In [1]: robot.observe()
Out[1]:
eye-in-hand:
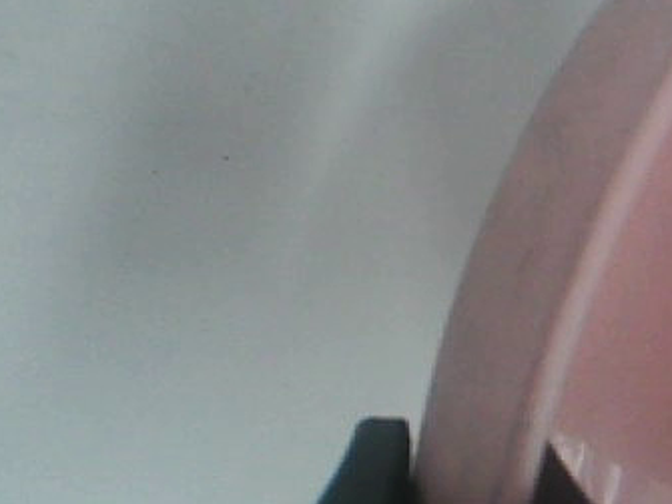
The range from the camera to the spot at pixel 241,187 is 21.8 centimeters.
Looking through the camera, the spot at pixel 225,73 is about 21.3 centimeters away.
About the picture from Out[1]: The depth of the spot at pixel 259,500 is 23.1 centimeters.
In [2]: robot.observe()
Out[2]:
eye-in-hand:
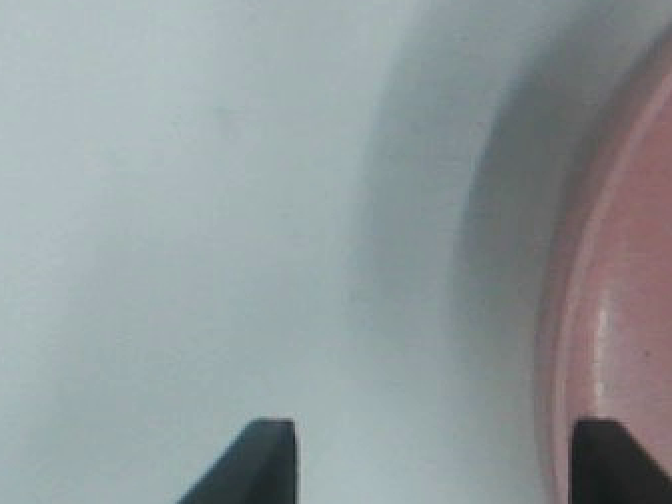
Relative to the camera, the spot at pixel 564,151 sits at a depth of 21.6 centimeters.
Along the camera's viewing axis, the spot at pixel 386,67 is 20.5 centimeters out.
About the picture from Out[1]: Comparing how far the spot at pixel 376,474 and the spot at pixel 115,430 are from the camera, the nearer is the spot at pixel 376,474.
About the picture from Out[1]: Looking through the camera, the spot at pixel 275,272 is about 22.4 centimeters away.
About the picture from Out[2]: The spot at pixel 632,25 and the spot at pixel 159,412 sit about 13.0 centimeters from each other.
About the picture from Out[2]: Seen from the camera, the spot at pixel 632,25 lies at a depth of 21.3 centimeters.
